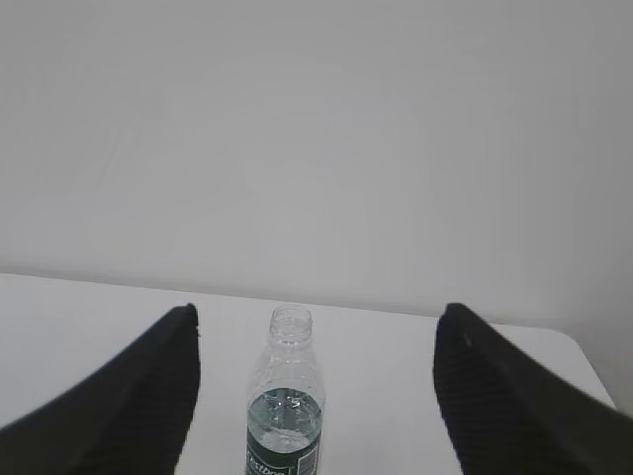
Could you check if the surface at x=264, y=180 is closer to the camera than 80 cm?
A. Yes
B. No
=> A.
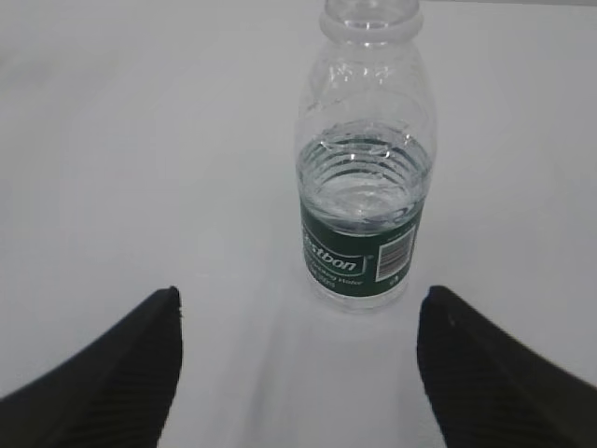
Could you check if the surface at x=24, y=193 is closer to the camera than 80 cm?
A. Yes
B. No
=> A.
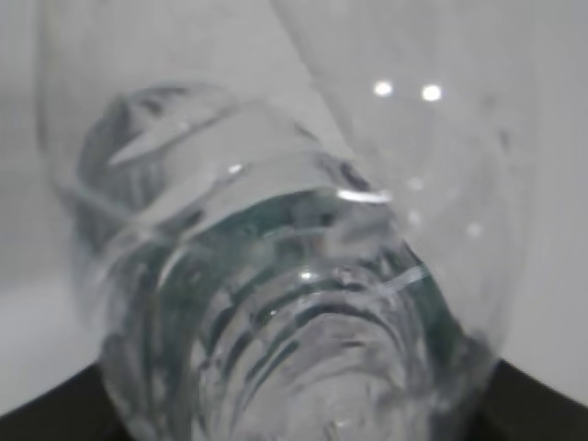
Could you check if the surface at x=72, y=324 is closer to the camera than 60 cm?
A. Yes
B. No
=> A.
